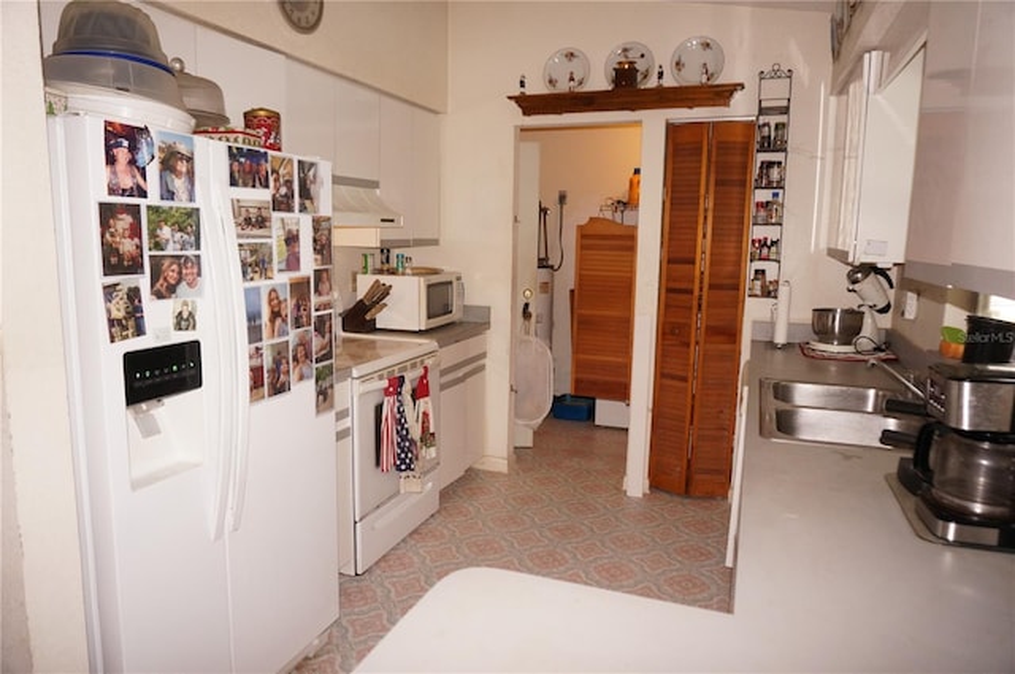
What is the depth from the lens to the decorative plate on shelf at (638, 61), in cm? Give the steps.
Opposite edges: (604, 64), (655, 64)
Physical size across the line of sight ≈ 28.6 cm
Apparent size = 655 - 604 = 51 px
Focal length ≈ 680 px
Distance from the camera = focal length × physical size / apparent size = 680 × 28.6 / 51 = 381.3 cm
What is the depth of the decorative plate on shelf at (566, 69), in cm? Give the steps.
Opposite edges: (543, 69), (590, 69)
Physical size across the line of sight ≈ 27.1 cm
Apparent size = 590 - 543 = 47 px
Distance from the camera = focal length × physical size / apparent size = 680 × 27.1 / 47 = 392.1 cm
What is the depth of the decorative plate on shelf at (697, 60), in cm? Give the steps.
Opposite edges: (670, 61), (725, 61)
Physical size across the line of sight ≈ 29.7 cm
Apparent size = 725 - 670 = 55 px
Distance from the camera = focal length × physical size / apparent size = 680 × 29.7 / 55 = 367.2 cm
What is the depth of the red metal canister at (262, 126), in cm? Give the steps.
Opposite edges: (264, 107), (264, 147)
Physical size across the line of sight ≈ 13.3 cm
Apparent size = 147 - 107 = 40 px
Distance from the camera = focal length × physical size / apparent size = 680 × 13.3 / 40 = 226.1 cm
